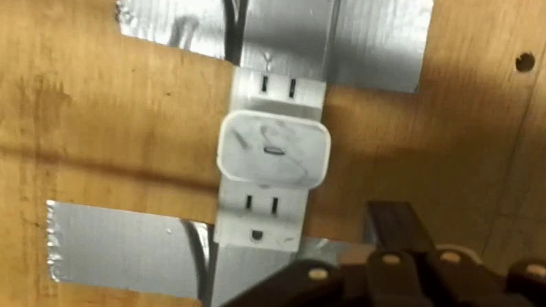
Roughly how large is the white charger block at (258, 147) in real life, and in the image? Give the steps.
True span ≈ 4.2 cm
Opposite edges: (218, 142), (328, 158)
Span in pixels = √((328 - 218)² + (158 - 142)²) = 111 px
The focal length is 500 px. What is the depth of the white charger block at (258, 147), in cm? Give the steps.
Depth = focal length · true span / span in pixels = 500 · 4.2 / 111 = 18.9 cm
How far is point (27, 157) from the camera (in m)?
0.264
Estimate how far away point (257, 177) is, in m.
0.196
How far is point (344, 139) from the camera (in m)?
0.268
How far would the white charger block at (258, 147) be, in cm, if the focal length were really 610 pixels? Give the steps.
Depth = focal length · true span / span in pixels = 610 · 4.2 / 111 = 23.1 cm
